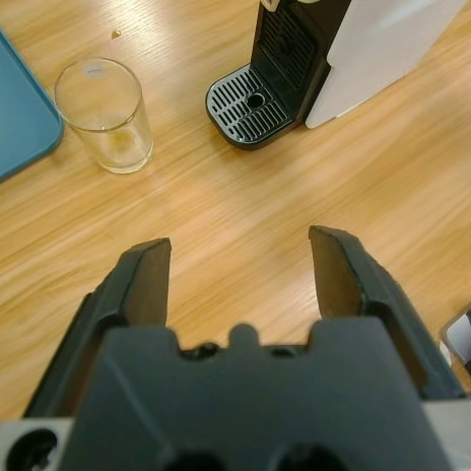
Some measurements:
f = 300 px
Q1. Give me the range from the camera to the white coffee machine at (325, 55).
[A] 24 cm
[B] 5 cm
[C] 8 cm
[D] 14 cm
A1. [A] 24 cm

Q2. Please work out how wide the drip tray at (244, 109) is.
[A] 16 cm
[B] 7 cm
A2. [B] 7 cm

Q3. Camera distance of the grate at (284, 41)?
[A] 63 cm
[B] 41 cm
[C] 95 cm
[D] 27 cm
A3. [D] 27 cm

